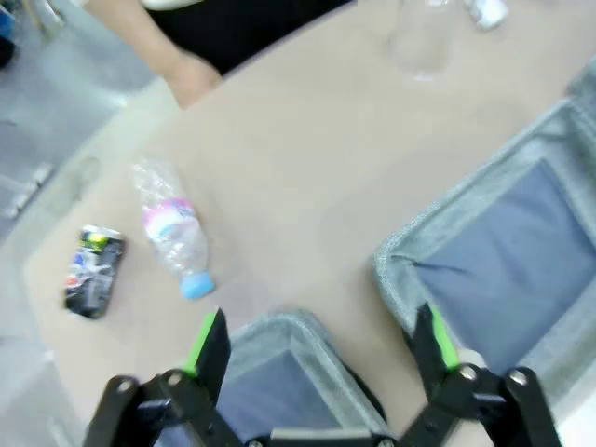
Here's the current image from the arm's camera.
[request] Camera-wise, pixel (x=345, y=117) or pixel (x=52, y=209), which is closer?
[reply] Pixel (x=345, y=117)
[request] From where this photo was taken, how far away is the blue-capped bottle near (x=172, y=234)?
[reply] 12.7 in
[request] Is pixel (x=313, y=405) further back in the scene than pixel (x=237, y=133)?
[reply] Nope
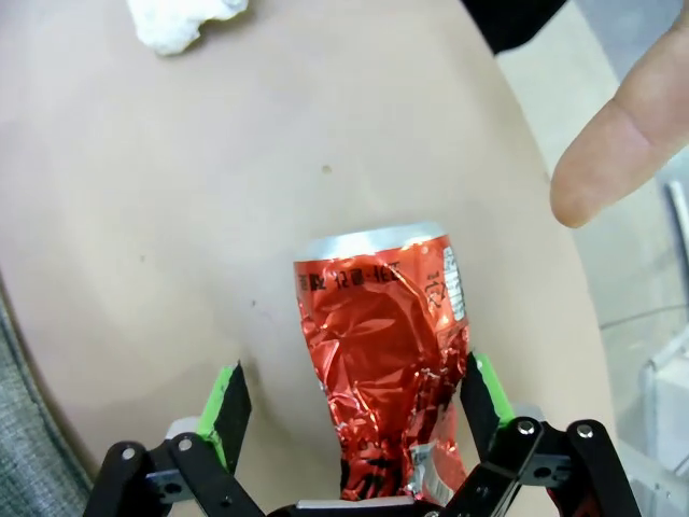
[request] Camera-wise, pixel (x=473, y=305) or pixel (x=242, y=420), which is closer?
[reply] Pixel (x=242, y=420)
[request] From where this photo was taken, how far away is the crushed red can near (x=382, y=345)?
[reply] 4.5 in
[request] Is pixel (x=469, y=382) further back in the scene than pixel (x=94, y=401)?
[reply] Nope
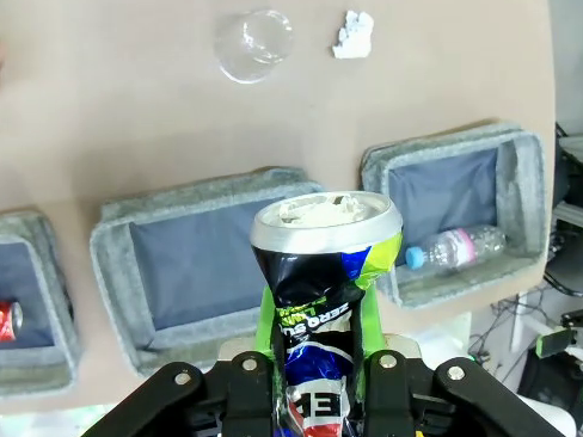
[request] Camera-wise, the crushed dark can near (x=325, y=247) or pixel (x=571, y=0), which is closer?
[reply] The crushed dark can near (x=325, y=247)
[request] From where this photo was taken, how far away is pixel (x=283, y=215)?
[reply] 5.2 in
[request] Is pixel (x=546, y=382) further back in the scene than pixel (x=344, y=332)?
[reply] Yep
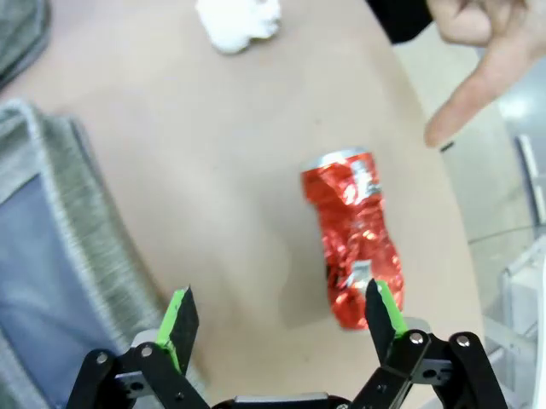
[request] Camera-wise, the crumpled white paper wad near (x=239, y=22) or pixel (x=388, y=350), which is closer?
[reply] Pixel (x=388, y=350)
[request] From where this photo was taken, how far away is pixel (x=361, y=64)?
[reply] 9.2 in
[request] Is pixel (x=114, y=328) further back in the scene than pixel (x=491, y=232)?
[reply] Nope
